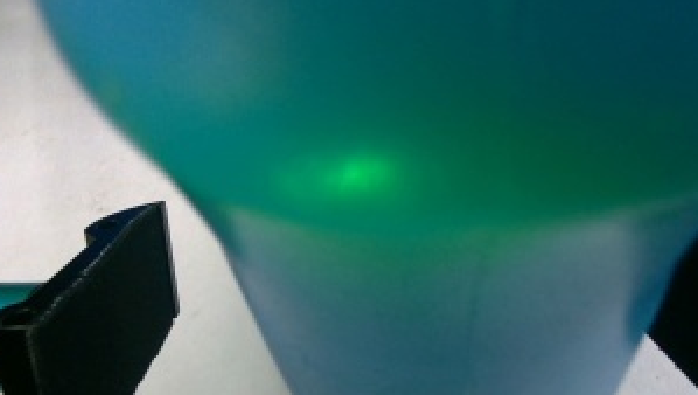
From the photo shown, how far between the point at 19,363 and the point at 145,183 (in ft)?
0.624

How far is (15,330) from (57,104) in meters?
0.273

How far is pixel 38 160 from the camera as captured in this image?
260 millimetres

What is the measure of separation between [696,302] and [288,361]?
13.1 cm

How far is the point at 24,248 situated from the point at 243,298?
109 millimetres

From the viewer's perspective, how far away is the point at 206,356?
18.0cm

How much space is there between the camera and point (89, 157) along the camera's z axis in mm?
255

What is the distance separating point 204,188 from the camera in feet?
0.738

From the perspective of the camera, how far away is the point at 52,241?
8.80 inches

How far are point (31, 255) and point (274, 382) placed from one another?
0.129 m

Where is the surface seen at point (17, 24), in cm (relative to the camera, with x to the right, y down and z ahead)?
(-23.6, -12.3, 35.6)

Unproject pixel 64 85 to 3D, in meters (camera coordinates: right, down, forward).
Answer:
(-0.170, -0.067, 0.300)

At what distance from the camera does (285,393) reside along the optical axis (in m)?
0.169

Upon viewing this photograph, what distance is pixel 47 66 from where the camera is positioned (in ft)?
1.035

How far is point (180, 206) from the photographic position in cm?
22.7

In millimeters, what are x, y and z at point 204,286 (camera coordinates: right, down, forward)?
(-57, 35, 199)

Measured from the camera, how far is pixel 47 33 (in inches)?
13.42
